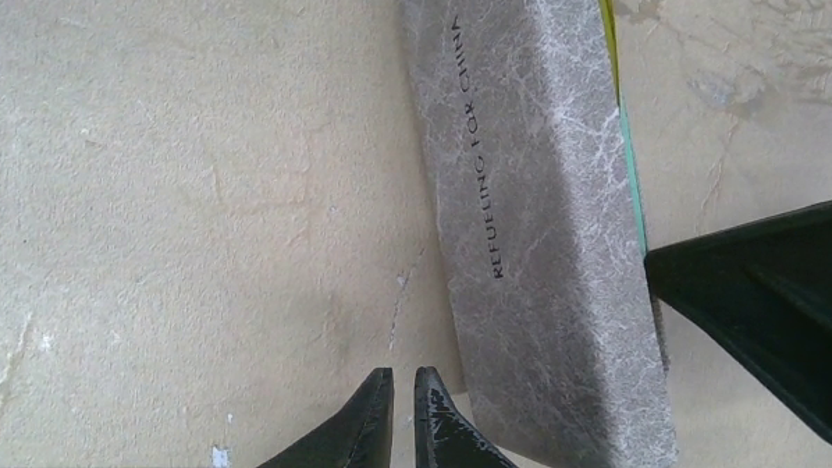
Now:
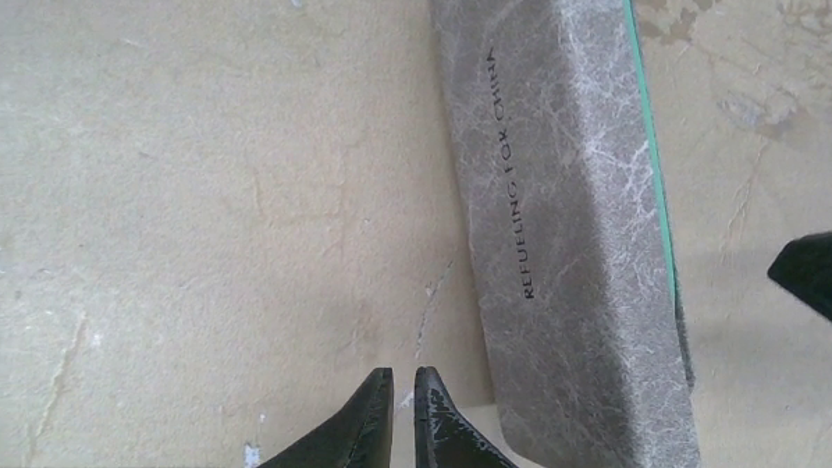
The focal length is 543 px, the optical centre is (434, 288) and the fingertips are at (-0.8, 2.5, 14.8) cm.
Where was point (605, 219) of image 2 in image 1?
[575, 188]
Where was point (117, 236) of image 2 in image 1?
[65, 229]
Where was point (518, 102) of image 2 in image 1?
[483, 70]
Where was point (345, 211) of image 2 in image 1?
[311, 198]
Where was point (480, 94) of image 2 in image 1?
[445, 65]
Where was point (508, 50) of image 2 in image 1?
[473, 17]
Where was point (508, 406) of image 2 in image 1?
[479, 392]
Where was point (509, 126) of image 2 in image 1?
[476, 96]
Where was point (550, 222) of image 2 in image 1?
[518, 195]
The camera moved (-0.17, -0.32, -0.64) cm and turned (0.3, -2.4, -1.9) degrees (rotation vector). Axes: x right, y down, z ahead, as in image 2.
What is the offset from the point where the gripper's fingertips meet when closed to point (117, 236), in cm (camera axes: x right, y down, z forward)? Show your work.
Match in image 1: (65, 229)
Lens distortion: small, but the shift is too small to rely on once the turn is undone
Depth ~ 16.0 cm
Right of the camera = (x - centre x) * depth / focal length = (117 - 434) * 16.0 / 543 = -9.3 cm
Down from the camera = (y - centre y) * depth / focal length = (236 - 288) * 16.0 / 543 = -1.5 cm
Offset = (right, down, depth) - fingertips = (-9.3, -1.5, 16.0) - (-0.8, 2.5, 14.8) = (-8.5, -4.0, 1.2) cm
Between the fingers? no
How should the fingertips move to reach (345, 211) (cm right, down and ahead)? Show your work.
Match in image 1: (311, 198)
Lens distortion: small
Corrected for the turn = (311, 198) rotated by (-0.3, 2.4, 1.9) degrees = (338, 198)
Disparity in y = 198 - 211 = -13 px
Pixels from centre = 198 - 288 = -90 px
Depth = (focal length * move down - pixels from centre * move ahead) / disparity = (543 * (-0.32) - (-90) * (-0.64)) / (-13) = (-173.76 - 57.6) / (-13) = -231.36 / (-13) = 17.8 cm
Right of the camera = (x - centre x) * depth / focal length = (345 - 434) * 17.8 / 543 = -2.9 cm
Down from the camera = (y - centre y) * depth / focal length = (211 - 288) * 17.8 / 543 = -2.5 cm
Offset = (right, down, depth) - fingertips = (-2.9, -2.5, 17.8) - (-0.8, 2.5, 14.8) = (-2.1, -5.0, 3.0) cm
Between the fingers? no
